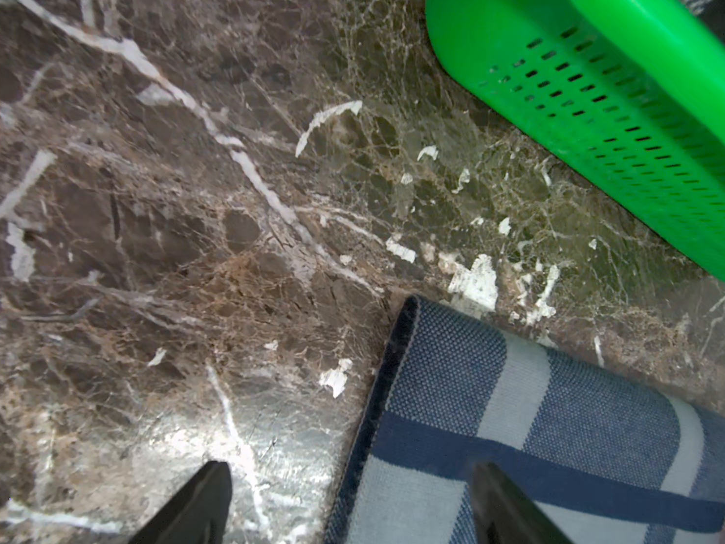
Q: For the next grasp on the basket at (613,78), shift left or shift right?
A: right
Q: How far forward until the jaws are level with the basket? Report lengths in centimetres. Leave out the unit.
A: 7.4
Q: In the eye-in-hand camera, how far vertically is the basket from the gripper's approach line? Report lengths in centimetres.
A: 9.9 up
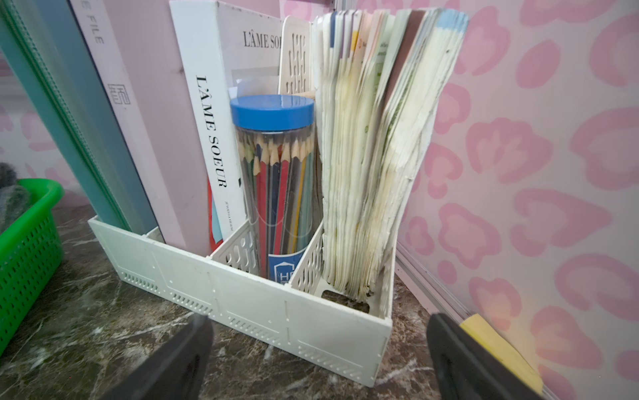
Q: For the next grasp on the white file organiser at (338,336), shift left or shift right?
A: right
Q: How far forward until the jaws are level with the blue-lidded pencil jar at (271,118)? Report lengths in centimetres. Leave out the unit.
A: 10.2
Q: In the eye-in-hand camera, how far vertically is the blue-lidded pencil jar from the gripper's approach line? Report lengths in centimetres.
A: 6.6 up
